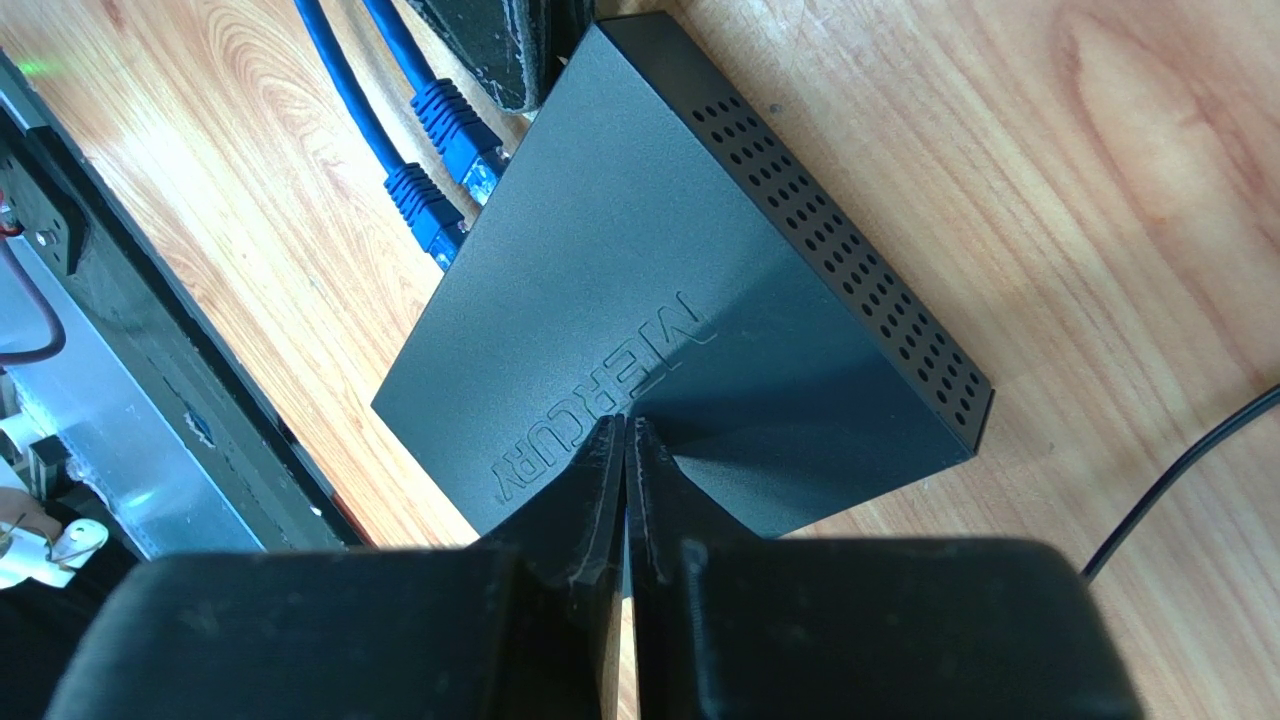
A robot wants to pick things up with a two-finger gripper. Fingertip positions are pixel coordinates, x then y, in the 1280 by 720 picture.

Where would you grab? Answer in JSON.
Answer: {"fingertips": [[1093, 432], [1243, 515]]}

